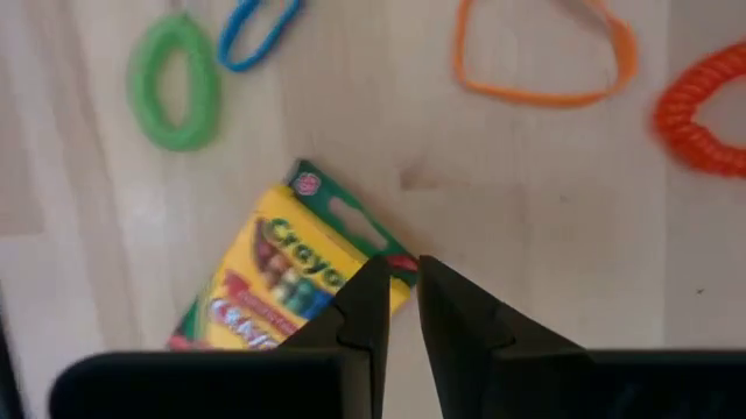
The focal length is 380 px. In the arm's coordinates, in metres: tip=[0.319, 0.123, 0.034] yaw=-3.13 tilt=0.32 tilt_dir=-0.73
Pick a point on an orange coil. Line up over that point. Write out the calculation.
Orange coil: at (711, 156)
Going straight down, the gripper lands at: (424, 237)
Offset right in the picture ≈ 0.094 m
Offset up in the picture ≈ 0.032 m
Picture right, in the arm's axes = (cos(yaw), sin(yaw)) = (cos(-3.13), sin(-3.13)) = (-1.000, -0.012)
Picture up, in the arm's axes = (-sin(yaw), cos(yaw)) = (0.012, -1.000)
Move = offset right × picture right + offset up × picture up = 0.094 × (-1.000, -0.012) + 0.032 × (0.012, -1.000) = (-0.094, -0.033) m
New position = tip + move = (0.319, 0.123) + (-0.094, -0.033) = (0.225, 0.090) m
Distance to move = √((-0.094)² + (-0.033)²) = 0.100 m
Lined up to begin with (within 0.02 m)? 0.100 ≥ 0.02, so no
